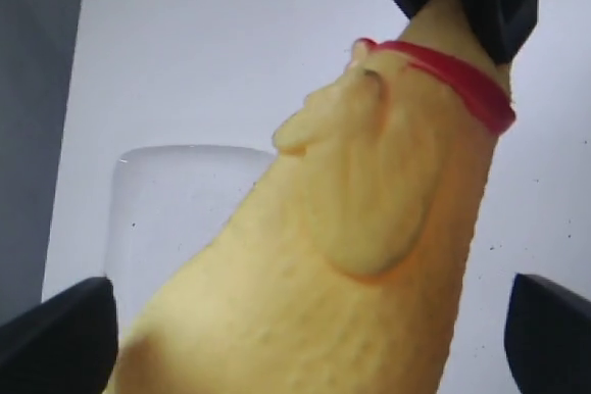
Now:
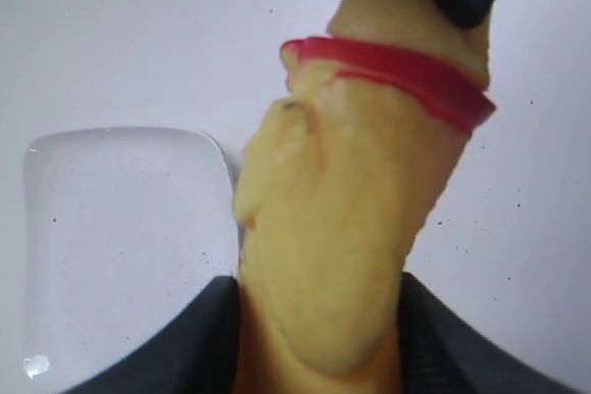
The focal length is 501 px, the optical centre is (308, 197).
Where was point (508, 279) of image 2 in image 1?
hidden
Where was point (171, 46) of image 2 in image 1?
[252, 76]
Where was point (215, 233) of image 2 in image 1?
hidden
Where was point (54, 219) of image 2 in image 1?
[133, 224]
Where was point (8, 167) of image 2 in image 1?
[98, 176]
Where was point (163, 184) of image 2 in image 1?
[234, 197]
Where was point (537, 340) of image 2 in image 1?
hidden
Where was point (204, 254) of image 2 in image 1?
hidden
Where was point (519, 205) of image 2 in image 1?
[568, 236]
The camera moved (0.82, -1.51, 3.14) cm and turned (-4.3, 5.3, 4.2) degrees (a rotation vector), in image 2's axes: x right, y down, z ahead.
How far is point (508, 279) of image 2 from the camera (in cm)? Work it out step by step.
Same point in image 1: hidden, so can't triangulate
Depth: about 29.1 cm
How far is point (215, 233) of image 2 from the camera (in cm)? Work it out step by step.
Same point in image 1: hidden, so can't triangulate
Depth: about 36.9 cm
